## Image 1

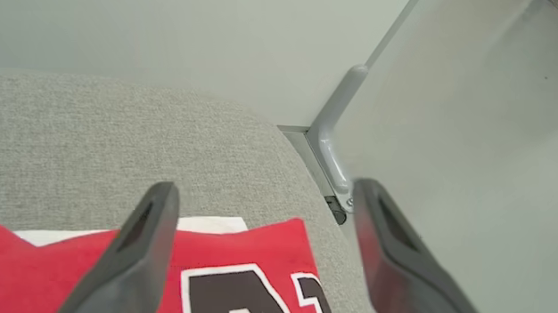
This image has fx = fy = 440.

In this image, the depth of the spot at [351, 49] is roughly 76.2 cm.
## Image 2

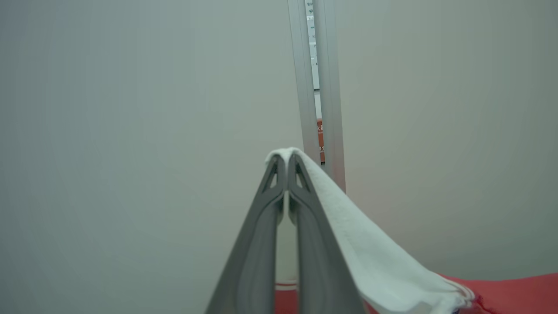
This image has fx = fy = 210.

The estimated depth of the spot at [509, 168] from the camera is 44.9 cm.
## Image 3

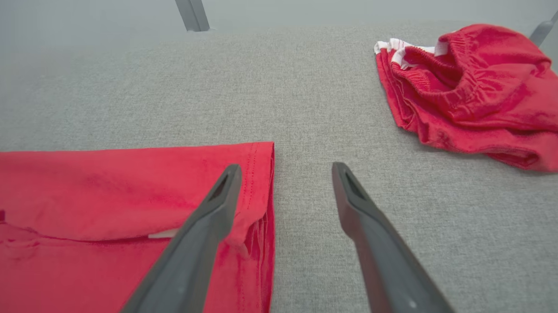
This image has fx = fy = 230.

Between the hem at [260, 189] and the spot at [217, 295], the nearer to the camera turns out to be the spot at [217, 295].
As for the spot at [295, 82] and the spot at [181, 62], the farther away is the spot at [181, 62].
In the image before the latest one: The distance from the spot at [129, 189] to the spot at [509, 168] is 79.8 cm.
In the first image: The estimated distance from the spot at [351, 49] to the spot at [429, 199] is 49.9 cm.
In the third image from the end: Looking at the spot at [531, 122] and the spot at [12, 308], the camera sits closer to the spot at [12, 308].
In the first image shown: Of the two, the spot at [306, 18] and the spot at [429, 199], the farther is the spot at [429, 199].
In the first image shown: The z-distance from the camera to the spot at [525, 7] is 299.4 cm.
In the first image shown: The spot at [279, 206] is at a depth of 30.4 cm.
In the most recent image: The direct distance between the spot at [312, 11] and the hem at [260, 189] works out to 60.3 cm.
